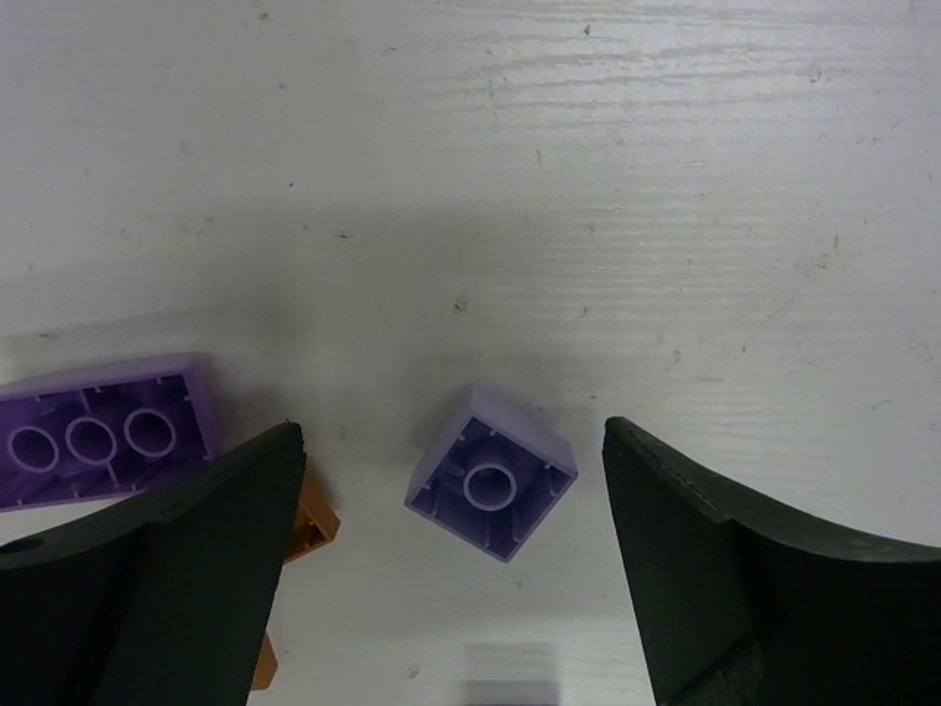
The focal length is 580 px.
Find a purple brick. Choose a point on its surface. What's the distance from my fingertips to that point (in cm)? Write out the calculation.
Where the fingertips would meet: pixel (453, 432), depth ≈ 14.9 cm
Purple brick: pixel (494, 471), depth ≈ 15.3 cm
Forward = object depth − fingertip depth = 15.3 − 14.9 = 0.4 cm
Right of the fingertips ≈ 1.1 cm
Down from the fingertips ≈ 1.1 cm
Distance = √(forward² + right² + down²) = √(0.4² + 1.1² + 1.1²) = 1.6 cm
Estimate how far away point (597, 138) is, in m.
0.140
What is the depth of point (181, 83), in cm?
13.9
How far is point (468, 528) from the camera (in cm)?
14.8
